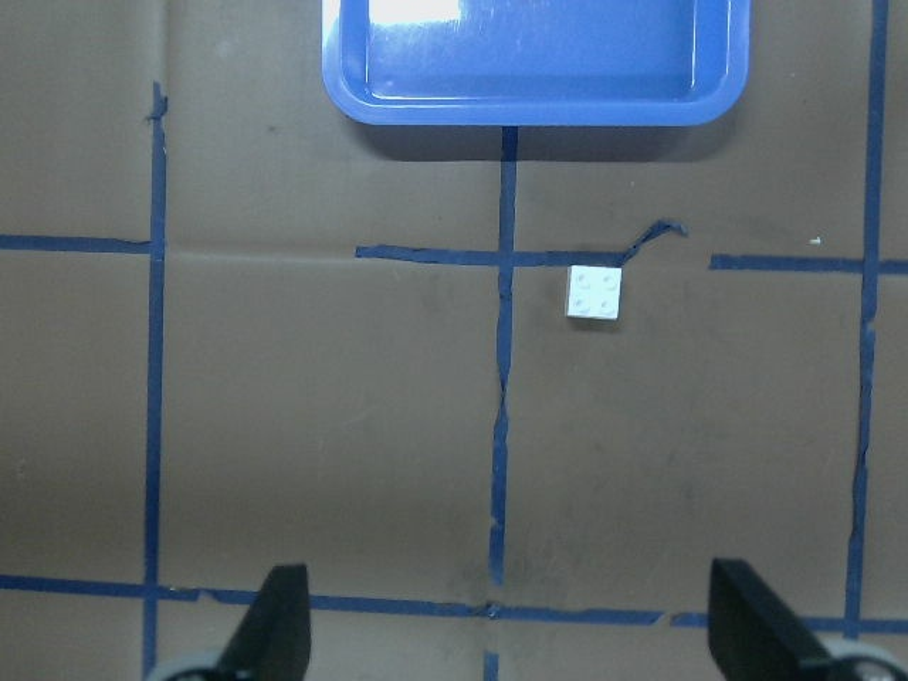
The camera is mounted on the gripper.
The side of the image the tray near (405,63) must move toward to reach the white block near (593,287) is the right.
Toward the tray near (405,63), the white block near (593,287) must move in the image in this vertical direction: up.
